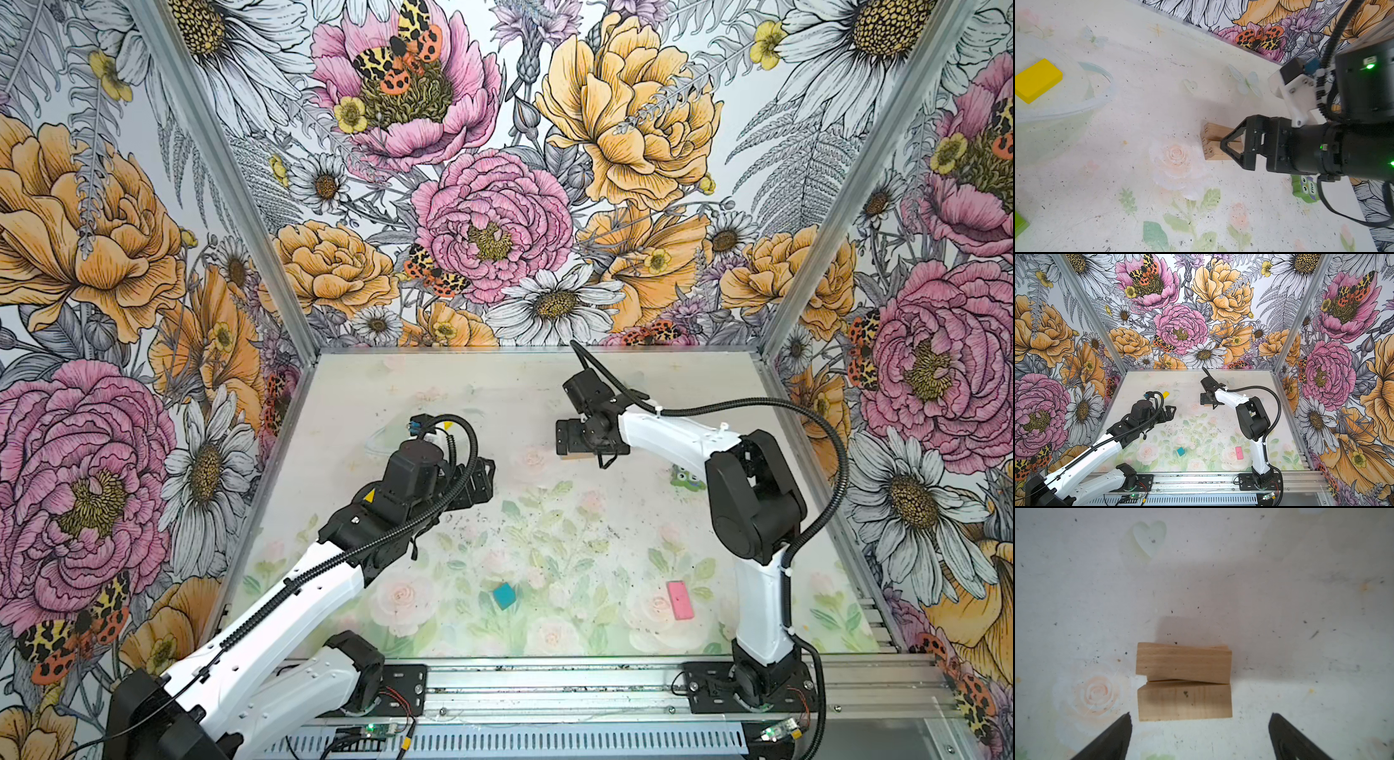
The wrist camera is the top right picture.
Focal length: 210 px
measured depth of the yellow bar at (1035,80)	27.1 centimetres
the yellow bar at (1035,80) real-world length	6.3 centimetres
